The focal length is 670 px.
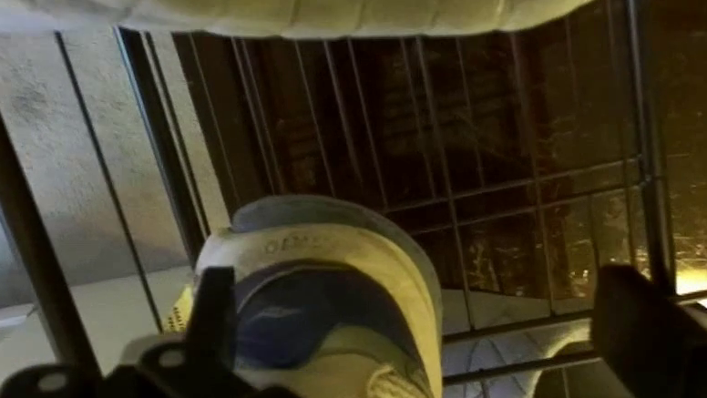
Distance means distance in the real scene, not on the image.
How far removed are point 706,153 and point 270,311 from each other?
48.7 centimetres

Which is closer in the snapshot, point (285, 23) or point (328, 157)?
point (285, 23)

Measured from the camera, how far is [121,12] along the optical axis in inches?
5.80

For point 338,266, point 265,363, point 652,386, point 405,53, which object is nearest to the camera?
point 652,386

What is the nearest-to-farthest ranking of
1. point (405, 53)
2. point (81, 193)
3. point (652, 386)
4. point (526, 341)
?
point (652, 386) → point (526, 341) → point (405, 53) → point (81, 193)

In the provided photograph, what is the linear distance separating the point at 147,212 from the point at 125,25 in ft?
4.344

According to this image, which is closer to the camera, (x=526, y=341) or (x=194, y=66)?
(x=526, y=341)

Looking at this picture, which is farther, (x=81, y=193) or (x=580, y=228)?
(x=81, y=193)

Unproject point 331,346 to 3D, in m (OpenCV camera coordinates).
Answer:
(-0.006, 0.037, 0.168)

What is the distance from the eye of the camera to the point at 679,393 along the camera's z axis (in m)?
0.133

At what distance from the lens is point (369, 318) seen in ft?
0.597

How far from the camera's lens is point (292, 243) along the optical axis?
20.9cm

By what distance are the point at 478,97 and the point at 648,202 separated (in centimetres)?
17.1

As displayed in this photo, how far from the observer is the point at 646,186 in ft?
1.372

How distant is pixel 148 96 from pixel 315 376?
0.943 ft

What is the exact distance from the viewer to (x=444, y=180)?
56.9cm

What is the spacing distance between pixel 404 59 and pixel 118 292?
3.663 ft

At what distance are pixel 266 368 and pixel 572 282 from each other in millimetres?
482

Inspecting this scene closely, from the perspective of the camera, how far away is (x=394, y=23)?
0.178 metres

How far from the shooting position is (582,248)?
0.585 m

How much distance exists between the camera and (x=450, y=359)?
382 millimetres

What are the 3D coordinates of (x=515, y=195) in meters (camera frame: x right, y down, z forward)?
(0.133, -0.003, 0.573)

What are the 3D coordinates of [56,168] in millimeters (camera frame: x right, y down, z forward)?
(-654, -66, 1417)
